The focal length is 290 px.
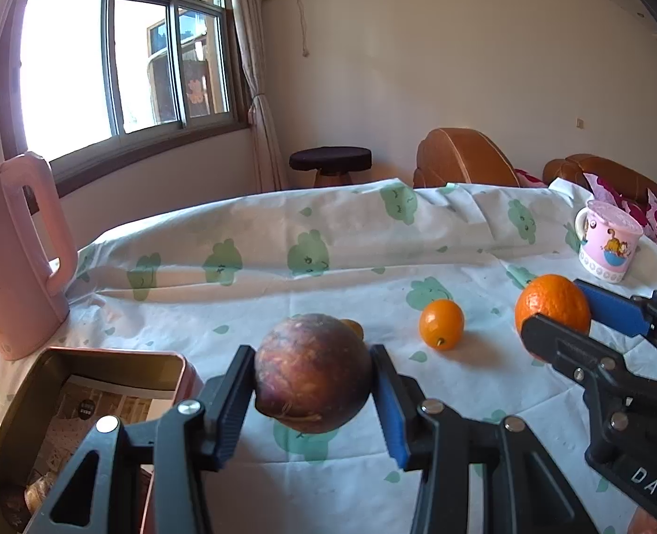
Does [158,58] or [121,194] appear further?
[158,58]

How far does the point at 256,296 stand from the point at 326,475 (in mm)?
176

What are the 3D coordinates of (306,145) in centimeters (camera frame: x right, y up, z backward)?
(-17.4, 104.6, -230.8)

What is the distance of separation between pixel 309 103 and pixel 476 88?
4.685ft

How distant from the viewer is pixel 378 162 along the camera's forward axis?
2303 mm

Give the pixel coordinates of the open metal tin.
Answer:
[5, 428]

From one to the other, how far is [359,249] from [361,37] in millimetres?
2388

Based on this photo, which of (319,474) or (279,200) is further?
(279,200)

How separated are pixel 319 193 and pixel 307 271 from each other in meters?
0.097

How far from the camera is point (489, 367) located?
6.93 inches

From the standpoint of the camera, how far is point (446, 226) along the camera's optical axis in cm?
30.4

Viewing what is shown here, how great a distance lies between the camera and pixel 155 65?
3.641 ft

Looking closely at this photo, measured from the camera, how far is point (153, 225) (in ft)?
1.000

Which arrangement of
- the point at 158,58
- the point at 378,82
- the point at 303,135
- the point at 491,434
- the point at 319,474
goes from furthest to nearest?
the point at 303,135, the point at 378,82, the point at 158,58, the point at 319,474, the point at 491,434

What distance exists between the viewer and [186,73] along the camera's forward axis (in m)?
1.365

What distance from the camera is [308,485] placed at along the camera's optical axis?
0.119 m

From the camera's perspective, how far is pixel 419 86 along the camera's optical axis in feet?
6.306

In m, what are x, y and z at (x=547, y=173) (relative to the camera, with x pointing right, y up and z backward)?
(1.905, 0.824, -1.850)

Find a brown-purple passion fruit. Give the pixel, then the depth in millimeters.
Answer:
[313, 372], 89 millimeters
